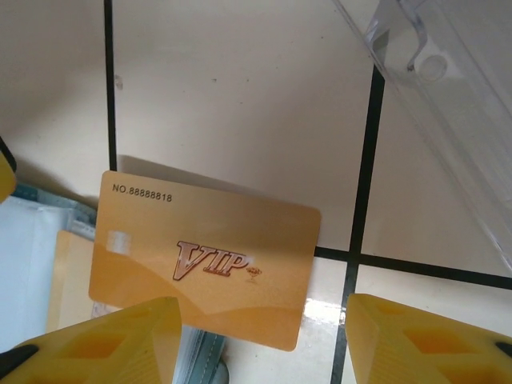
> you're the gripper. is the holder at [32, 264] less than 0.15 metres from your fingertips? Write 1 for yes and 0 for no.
1
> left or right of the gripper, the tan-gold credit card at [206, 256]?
left
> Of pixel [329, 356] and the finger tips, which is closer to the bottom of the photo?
pixel [329, 356]
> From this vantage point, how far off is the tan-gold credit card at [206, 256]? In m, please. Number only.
0.117
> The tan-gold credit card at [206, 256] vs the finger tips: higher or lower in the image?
higher
